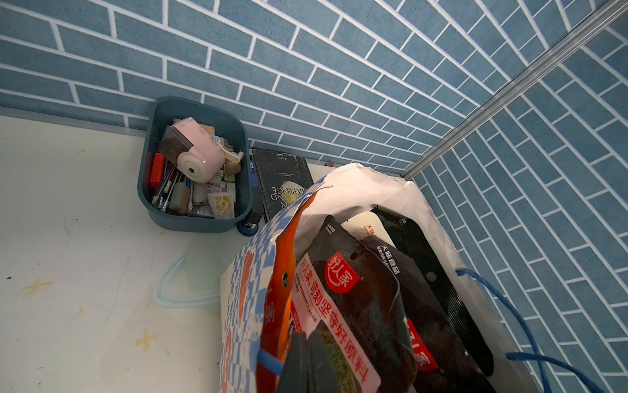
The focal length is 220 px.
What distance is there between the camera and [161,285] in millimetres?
325

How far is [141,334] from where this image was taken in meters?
0.290

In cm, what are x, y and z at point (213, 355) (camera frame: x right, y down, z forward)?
(-13.4, 19.5, 31.6)

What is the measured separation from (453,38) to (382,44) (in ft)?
0.523

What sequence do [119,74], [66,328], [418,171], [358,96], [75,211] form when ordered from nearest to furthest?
[66,328], [75,211], [119,74], [358,96], [418,171]

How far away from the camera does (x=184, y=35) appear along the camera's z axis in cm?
33.6

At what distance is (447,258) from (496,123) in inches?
25.98

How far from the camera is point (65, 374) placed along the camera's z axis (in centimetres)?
24.5

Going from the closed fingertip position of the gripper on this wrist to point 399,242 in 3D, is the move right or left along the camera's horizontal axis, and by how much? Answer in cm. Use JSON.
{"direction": "right", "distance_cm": 9.8}

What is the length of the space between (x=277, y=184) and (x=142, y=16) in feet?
1.037

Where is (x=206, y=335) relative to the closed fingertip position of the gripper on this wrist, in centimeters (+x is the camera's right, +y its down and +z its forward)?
(-14.8, 12.1, 22.8)

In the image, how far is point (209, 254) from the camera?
1.229 feet

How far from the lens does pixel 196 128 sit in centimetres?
36.5

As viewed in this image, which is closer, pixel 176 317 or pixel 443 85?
pixel 176 317

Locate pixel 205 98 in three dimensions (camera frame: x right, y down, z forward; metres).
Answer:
(-0.197, -0.204, 0.425)

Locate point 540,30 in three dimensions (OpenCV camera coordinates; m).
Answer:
(0.518, -0.375, 0.490)

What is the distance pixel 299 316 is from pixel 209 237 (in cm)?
26.1

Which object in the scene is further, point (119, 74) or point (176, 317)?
point (119, 74)

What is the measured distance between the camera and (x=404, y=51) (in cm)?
44.7

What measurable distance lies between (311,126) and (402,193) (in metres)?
0.380

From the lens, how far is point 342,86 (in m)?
0.481

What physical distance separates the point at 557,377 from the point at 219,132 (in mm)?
998

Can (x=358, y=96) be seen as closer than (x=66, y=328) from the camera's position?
No

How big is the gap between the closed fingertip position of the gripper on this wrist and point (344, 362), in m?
0.092

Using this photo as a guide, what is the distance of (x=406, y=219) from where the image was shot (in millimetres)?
241

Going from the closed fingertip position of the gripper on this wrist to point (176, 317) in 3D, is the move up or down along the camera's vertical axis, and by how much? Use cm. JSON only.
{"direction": "down", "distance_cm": 9.3}

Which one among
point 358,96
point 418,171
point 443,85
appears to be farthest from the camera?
point 418,171
